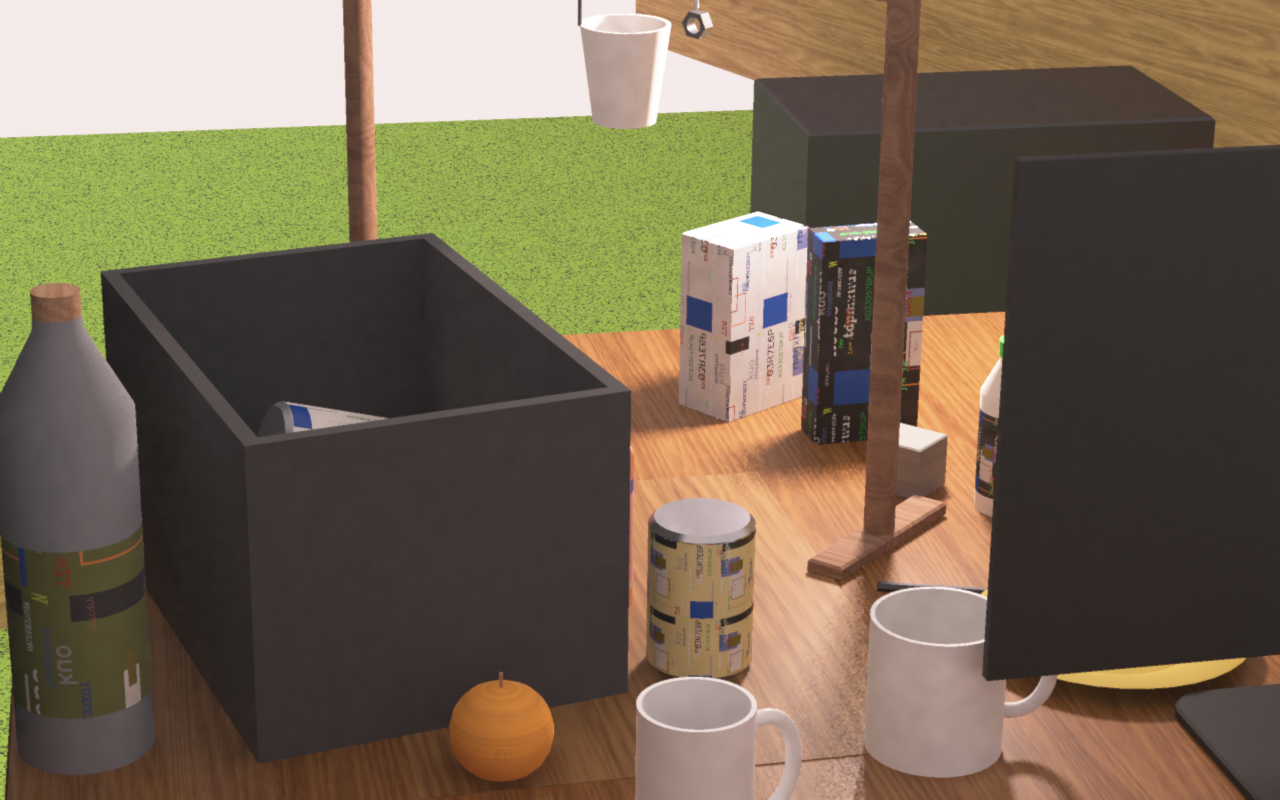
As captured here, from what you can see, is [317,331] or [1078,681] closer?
[1078,681]

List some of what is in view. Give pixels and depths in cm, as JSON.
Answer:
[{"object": "can", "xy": [700, 588], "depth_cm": 178.4}, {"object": "box", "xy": [850, 331], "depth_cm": 220.7}]

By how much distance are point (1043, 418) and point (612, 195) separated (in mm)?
4315

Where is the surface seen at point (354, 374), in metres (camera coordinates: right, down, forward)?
(-0.221, -0.020, 2.044)

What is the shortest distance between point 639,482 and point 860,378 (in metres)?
0.218

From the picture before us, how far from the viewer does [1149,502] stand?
1.629 meters

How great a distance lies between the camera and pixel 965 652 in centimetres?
166.2

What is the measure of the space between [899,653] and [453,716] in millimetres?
285

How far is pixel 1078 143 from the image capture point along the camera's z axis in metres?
3.476

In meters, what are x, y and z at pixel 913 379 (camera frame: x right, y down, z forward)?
(0.232, -0.017, 2.239)

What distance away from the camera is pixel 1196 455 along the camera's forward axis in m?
1.625

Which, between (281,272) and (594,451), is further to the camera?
(281,272)

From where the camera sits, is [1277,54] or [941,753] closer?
[941,753]

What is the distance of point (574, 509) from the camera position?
173.2 centimetres

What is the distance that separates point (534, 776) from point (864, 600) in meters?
0.360

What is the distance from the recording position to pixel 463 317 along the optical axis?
1.970m

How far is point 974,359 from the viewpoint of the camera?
2444mm

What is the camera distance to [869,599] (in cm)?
194.6
